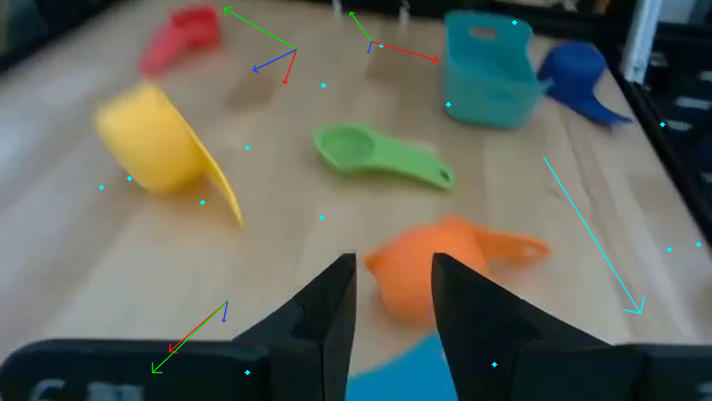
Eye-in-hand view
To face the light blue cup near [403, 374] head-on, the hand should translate 1.6 centimetres to the right and 11.3 centimetres down.
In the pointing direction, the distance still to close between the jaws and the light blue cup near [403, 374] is 7.0 centimetres.
